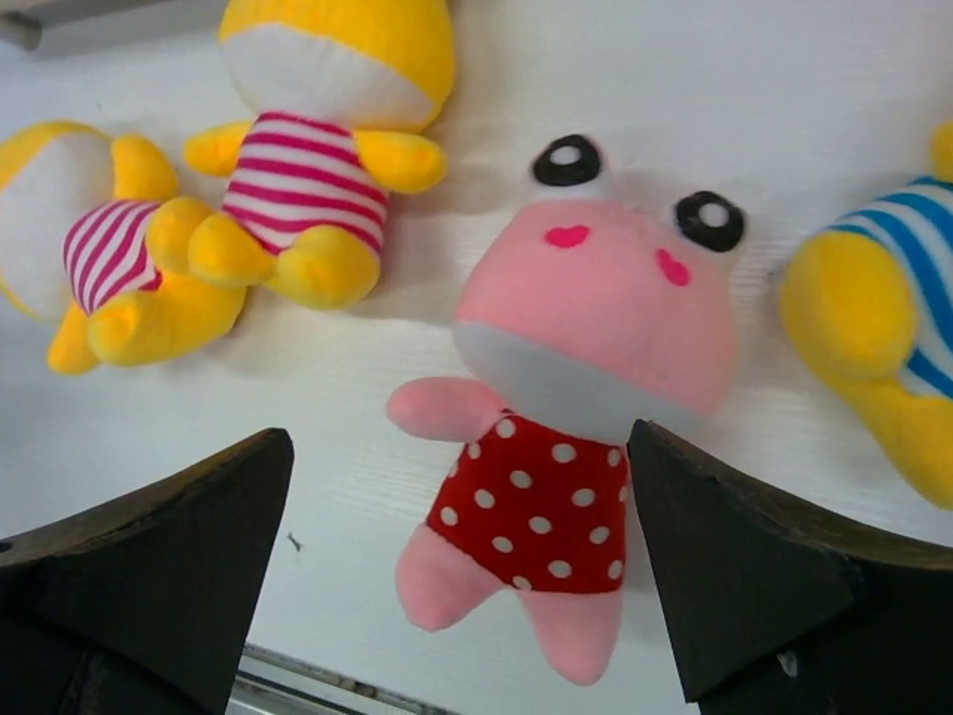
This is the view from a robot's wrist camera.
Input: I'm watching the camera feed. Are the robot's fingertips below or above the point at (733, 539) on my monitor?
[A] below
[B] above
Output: [B] above
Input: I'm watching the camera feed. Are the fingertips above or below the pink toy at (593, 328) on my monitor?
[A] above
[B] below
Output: [B] below
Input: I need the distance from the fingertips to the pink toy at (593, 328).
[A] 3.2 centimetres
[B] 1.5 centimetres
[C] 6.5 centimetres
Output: [C] 6.5 centimetres
